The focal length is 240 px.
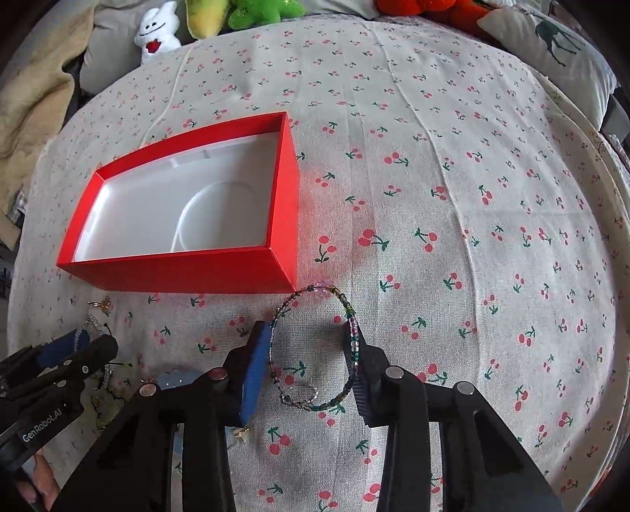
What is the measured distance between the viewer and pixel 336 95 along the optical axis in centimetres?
20.5

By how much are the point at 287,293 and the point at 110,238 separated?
5.48 inches

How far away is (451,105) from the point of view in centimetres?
19.0

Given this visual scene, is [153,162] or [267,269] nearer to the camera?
[267,269]

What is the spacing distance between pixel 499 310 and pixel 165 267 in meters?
0.193

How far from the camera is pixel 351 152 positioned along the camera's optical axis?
0.561ft

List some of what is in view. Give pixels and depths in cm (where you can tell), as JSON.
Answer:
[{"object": "pillow", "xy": [551, 51]}, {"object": "multicoloured bead bracelet", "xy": [324, 284]}, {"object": "beige blanket", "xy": [31, 98]}, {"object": "open red box", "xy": [177, 271], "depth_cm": 11.0}]

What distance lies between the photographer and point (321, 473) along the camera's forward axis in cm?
9.5

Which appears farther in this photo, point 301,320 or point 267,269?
point 301,320

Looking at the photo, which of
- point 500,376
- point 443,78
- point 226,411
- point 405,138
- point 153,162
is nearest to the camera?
point 226,411

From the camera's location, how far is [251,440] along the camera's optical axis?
4.31 inches

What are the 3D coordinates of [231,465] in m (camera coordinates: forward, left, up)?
(0.100, 0.045, -0.115)

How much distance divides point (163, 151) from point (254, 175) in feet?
0.269

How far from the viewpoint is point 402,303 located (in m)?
0.127

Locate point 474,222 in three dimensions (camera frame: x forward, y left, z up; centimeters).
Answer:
(13.9, -11.6, 3.1)

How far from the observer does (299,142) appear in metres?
0.179

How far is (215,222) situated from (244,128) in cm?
6.3

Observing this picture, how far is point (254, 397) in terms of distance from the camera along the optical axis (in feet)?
0.255
